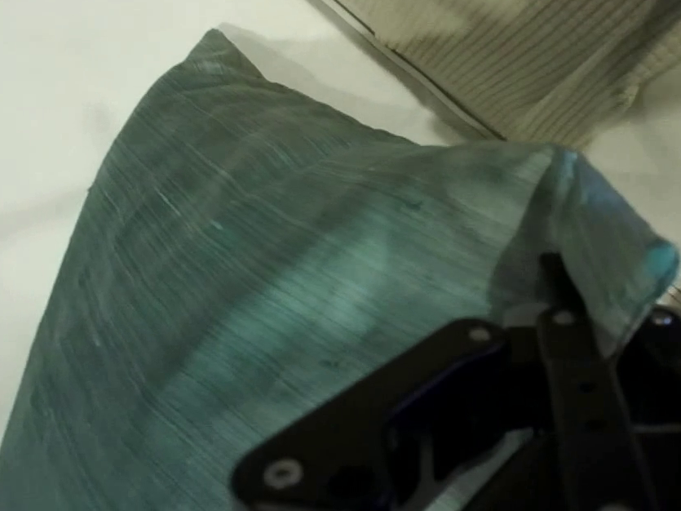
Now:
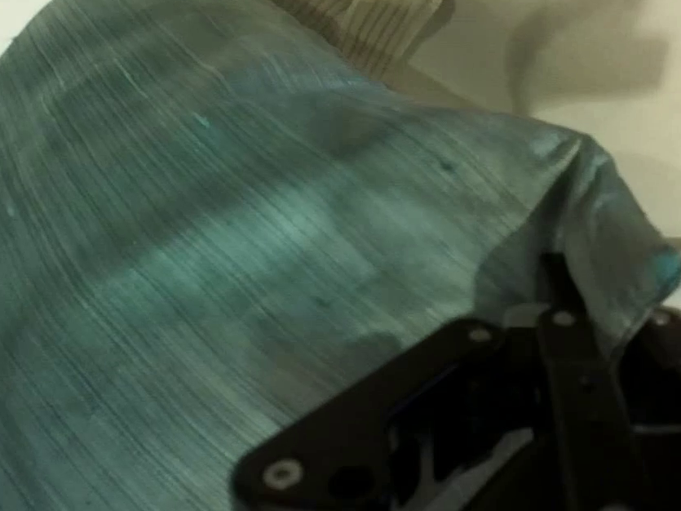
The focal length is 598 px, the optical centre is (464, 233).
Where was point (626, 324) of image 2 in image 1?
on the gripper
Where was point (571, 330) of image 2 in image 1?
on the gripper
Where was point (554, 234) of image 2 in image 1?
moved
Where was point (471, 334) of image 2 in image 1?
on the gripper
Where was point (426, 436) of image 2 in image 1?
on the gripper
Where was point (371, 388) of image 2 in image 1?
on the gripper
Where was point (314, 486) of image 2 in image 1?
on the gripper
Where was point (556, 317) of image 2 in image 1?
on the gripper
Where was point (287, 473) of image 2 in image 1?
on the gripper
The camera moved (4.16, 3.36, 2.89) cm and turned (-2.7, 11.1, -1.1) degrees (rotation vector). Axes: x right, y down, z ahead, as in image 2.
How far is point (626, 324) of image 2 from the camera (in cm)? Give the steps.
Match in image 1: it moves with the camera, so can't triangulate
Depth ≈ 12.6 cm
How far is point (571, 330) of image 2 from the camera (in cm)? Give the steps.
Match in image 1: it moves with the camera, so can't triangulate
Depth ≈ 12.3 cm
